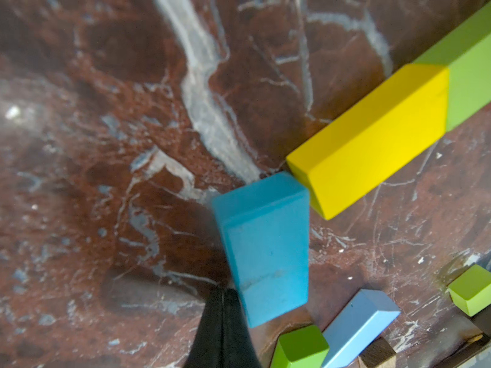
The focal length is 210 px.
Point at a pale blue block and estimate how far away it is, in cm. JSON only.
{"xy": [262, 212], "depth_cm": 6.3}
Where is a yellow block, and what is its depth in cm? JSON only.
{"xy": [393, 124], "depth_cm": 6.4}
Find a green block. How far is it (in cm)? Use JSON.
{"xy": [461, 47], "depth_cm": 6.1}
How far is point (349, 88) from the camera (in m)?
0.068
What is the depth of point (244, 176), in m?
0.072
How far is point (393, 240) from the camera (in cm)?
12.2
